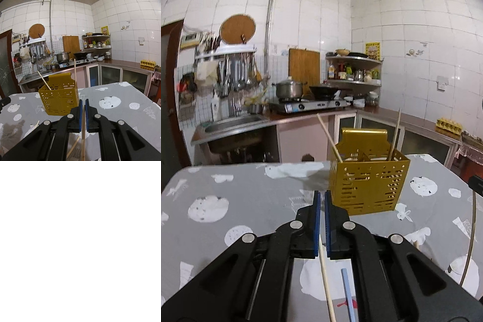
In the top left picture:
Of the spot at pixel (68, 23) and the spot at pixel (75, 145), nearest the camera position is the spot at pixel (75, 145).
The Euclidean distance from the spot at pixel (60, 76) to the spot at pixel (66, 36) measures 64.7 inches.
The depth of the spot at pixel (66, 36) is 62.2 inches.
